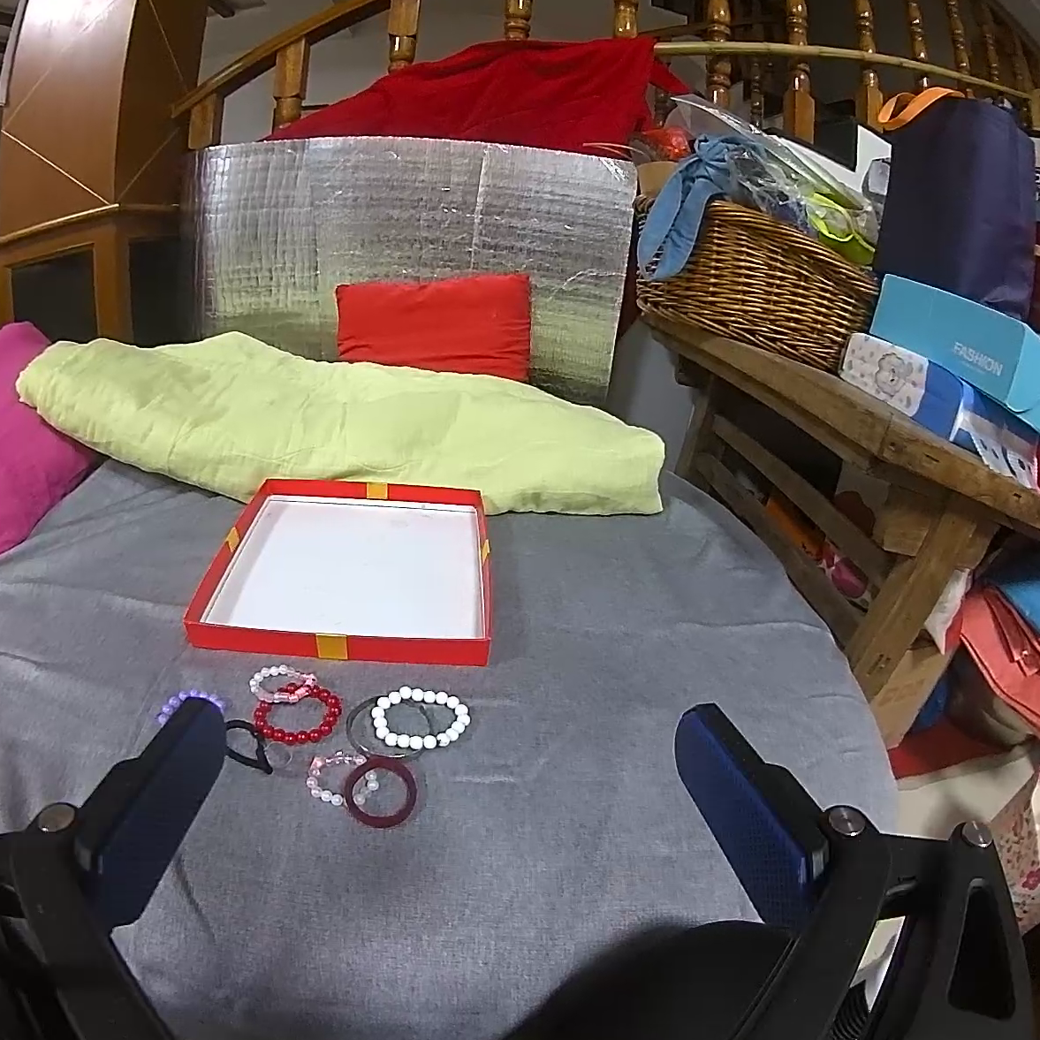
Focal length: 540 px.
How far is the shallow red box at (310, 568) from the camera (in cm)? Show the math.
Real span ≈ 28.0 cm
Endpoints: (210, 564), (489, 577)
Apparent span = √((489 - 210)² + (577 - 564)²) = 279 px
Depth = focal length × real span / apparent span = 540 × 28.0 / 279 = 54.2 cm
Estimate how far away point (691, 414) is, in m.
1.21
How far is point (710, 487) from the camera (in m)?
1.23
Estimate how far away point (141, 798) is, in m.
0.07
